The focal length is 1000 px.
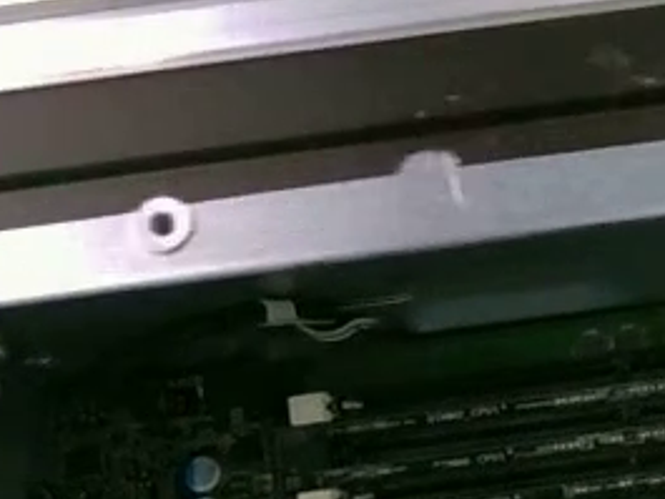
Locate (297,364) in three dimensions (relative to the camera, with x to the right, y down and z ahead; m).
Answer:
(-0.008, 0.027, 0.235)

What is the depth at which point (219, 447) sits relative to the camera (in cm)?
23.4

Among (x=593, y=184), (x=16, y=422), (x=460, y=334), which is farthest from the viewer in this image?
(x=460, y=334)

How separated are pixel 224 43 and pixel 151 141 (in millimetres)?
191

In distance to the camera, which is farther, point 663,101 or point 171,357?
point 171,357

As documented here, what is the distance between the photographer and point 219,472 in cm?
22.5

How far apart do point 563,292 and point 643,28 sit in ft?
0.46

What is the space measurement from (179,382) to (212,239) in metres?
0.16

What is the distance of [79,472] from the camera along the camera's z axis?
0.24 metres

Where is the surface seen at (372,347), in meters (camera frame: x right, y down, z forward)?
(0.010, 0.023, 0.234)

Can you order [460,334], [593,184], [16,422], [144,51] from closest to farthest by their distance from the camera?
[593,184] → [16,422] → [460,334] → [144,51]

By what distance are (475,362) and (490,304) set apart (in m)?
0.01

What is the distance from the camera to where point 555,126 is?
0.08 m

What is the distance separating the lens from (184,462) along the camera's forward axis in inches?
9.20

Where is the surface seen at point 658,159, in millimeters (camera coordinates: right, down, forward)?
(28, -8, 83)

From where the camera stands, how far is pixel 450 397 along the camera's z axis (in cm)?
22.9

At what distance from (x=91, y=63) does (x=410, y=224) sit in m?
0.21

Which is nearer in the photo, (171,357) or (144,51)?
(171,357)

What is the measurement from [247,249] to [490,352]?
0.500 feet

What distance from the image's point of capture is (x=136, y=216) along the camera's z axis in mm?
87

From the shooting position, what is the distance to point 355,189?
0.09 meters

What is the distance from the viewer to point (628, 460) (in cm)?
22.0
